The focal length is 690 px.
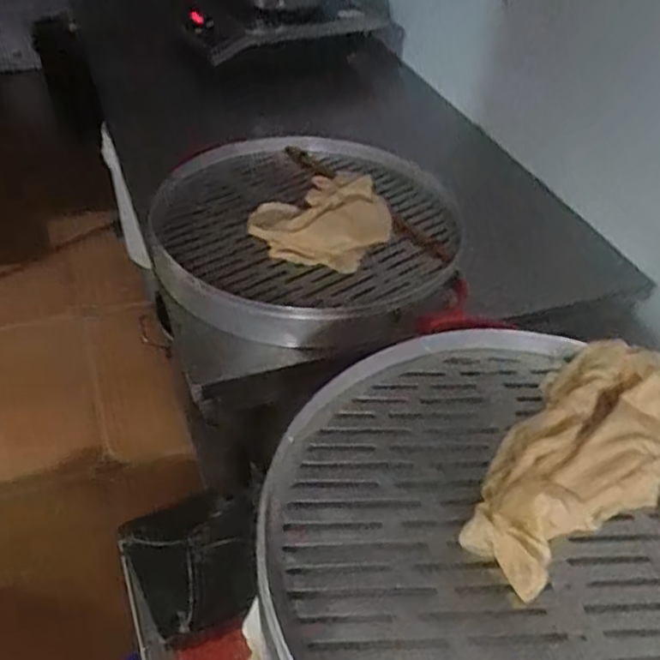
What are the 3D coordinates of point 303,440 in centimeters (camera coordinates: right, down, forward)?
(-2.4, 9.6, 60.5)

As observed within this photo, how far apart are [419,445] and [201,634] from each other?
12.65 inches

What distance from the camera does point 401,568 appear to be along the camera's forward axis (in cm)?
52.8

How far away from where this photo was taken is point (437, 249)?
100.9 cm

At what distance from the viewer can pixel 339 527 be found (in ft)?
1.814

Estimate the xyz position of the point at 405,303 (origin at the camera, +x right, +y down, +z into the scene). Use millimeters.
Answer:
(100, -35, 921)

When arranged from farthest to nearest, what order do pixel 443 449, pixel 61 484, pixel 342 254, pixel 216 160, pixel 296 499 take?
pixel 61 484 → pixel 216 160 → pixel 342 254 → pixel 443 449 → pixel 296 499

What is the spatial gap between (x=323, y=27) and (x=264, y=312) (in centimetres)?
121.1

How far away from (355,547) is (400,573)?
40 millimetres

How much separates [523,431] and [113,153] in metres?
1.233

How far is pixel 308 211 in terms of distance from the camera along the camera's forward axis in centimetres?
102.0

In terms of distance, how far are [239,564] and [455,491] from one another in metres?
0.302

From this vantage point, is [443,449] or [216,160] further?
[216,160]

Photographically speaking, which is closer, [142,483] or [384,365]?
[384,365]

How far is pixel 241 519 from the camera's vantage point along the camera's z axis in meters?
0.780

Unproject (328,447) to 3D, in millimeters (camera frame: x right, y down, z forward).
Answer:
(-1, 102, 603)

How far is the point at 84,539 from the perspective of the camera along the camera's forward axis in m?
1.601

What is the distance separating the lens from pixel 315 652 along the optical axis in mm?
466

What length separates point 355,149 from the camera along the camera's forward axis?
1332 millimetres

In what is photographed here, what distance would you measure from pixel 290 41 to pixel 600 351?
135.3 centimetres

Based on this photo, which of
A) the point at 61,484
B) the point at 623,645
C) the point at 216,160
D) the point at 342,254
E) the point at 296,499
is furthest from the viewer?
the point at 61,484

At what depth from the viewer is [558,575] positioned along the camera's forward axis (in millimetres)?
517

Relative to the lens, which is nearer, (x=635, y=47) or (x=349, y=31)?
(x=635, y=47)
